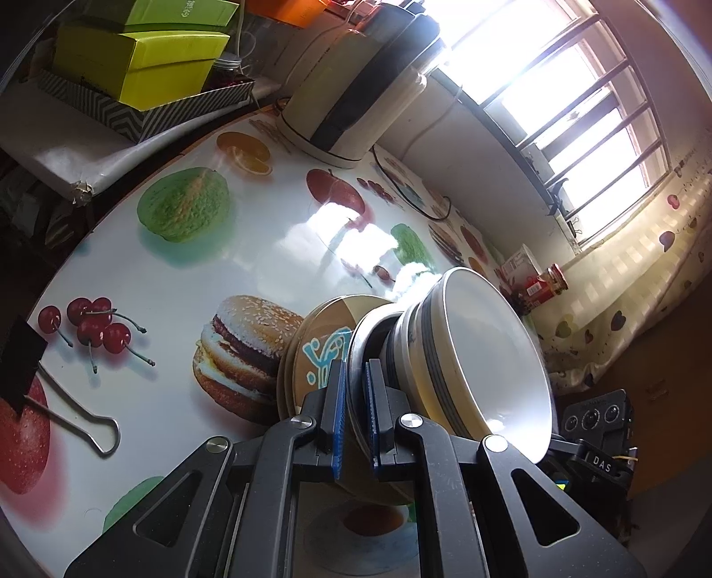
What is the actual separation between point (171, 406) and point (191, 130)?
0.303 m

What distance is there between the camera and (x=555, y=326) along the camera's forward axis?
626 mm

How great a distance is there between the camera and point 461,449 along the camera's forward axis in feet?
0.211

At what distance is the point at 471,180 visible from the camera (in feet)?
1.886

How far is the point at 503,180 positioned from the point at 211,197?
64.6 cm

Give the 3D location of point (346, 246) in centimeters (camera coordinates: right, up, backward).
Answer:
(-0.7, 5.1, -26.9)

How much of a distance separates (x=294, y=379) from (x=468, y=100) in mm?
623

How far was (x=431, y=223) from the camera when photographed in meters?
0.453

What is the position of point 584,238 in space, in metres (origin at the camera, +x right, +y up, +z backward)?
(0.734, 0.190, -0.625)

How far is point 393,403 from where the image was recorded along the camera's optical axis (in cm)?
8.5

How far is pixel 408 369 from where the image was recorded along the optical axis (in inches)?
3.91

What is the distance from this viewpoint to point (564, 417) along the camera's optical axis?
217mm

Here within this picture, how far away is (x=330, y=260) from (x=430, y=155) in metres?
0.463

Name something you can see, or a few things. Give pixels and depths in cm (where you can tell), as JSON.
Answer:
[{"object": "binder clip", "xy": [57, 400]}, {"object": "plates", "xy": [311, 351], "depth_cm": 15.1}, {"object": "cream kettle", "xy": [352, 89], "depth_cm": 21.1}, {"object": "thin metal-looking dish", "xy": [363, 351], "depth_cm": 12.7}, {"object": "glossy table", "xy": [177, 275], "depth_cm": 15.1}, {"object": "barred window", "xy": [570, 102]}]

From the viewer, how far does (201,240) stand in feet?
0.565

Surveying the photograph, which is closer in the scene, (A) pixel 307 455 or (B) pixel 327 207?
(A) pixel 307 455

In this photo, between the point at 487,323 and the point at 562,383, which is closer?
the point at 487,323

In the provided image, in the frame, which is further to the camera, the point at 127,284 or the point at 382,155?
the point at 382,155
